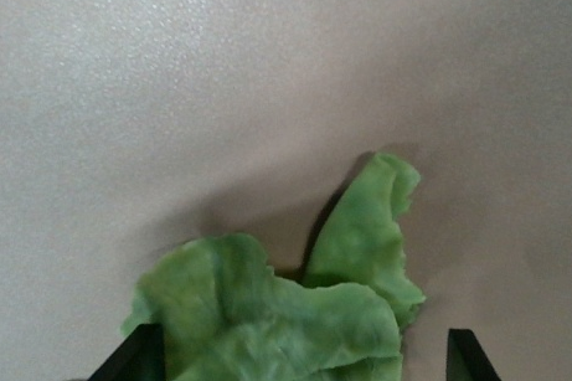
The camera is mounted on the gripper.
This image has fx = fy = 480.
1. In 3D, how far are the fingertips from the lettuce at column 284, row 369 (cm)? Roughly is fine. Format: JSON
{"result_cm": 2}
